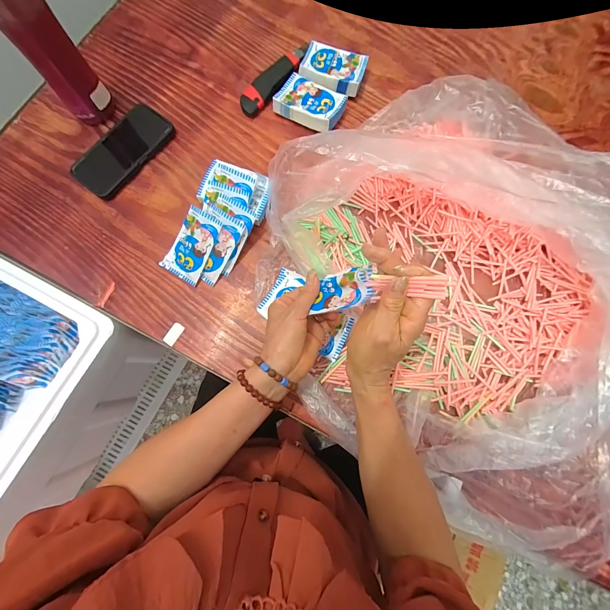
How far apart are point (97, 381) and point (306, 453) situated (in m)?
0.33

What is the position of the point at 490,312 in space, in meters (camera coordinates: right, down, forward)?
(0.275, 0.011, 0.439)

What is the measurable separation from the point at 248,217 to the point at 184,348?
0.691 ft

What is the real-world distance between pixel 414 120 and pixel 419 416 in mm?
423

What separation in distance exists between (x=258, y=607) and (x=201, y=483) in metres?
0.15

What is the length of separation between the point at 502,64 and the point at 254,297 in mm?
618

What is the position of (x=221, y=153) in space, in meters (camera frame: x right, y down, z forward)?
(-0.139, -0.252, 0.491)

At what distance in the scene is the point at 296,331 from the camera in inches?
12.78

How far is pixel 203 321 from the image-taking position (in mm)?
433

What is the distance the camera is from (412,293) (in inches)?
10.83

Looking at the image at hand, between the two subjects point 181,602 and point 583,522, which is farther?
point 583,522

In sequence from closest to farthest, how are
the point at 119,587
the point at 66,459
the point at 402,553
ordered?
the point at 119,587 → the point at 402,553 → the point at 66,459

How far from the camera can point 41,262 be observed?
447 mm

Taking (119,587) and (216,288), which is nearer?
(119,587)

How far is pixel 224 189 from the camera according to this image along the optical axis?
432 mm

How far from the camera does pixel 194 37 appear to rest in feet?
1.75

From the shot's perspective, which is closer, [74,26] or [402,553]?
[402,553]

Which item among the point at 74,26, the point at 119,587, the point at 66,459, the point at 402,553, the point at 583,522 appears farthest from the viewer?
the point at 74,26

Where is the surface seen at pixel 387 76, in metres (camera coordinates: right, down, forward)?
(0.148, -0.409, 0.529)

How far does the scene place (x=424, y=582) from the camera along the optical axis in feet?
0.83

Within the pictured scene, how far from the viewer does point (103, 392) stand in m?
0.48

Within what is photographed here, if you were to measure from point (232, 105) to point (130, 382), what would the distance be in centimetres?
52.8

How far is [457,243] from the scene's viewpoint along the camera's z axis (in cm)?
44.4
